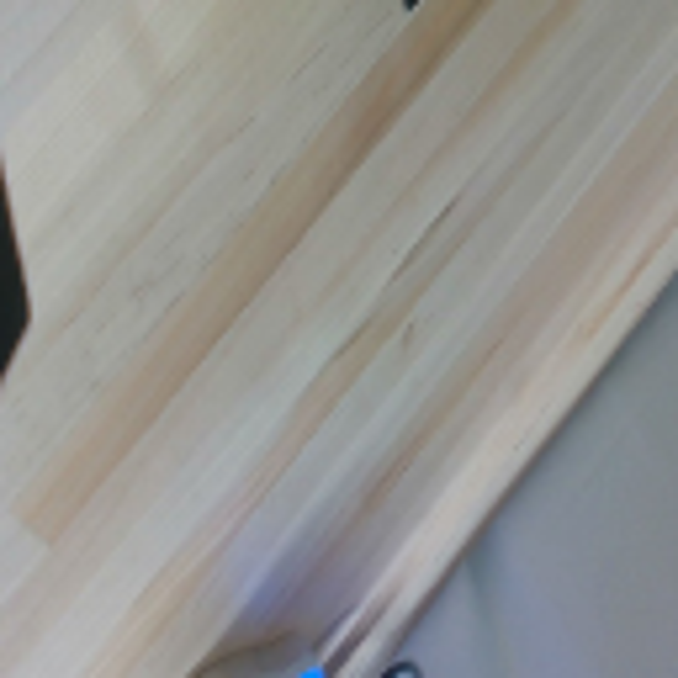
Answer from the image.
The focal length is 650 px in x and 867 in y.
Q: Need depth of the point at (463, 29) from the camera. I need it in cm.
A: 38.8 centimeters
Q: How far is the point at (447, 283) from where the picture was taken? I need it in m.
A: 0.472 meters
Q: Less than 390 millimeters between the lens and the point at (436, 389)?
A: no
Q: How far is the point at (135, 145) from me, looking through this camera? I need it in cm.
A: 30.7 centimeters
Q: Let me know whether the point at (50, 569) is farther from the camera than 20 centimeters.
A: yes
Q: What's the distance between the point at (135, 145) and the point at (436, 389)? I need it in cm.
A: 28.7 centimeters
